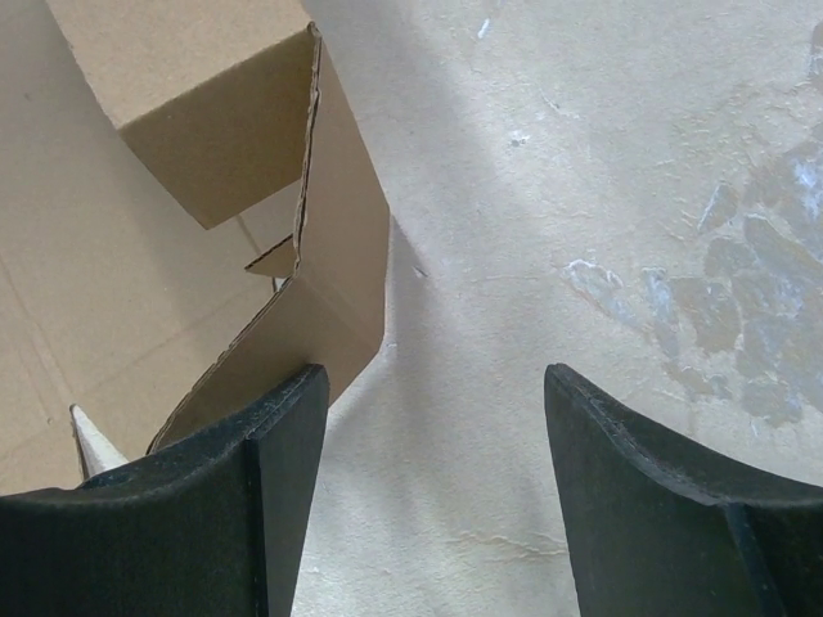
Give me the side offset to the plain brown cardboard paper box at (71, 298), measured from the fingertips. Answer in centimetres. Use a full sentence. Seen from the wrist camera, the plain brown cardboard paper box at (71, 298) is offset from the fingertips by 14.3 cm left.
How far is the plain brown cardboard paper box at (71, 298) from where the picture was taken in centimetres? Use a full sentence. From the viewpoint of this photo, the plain brown cardboard paper box at (71, 298) is 21.7 cm away.
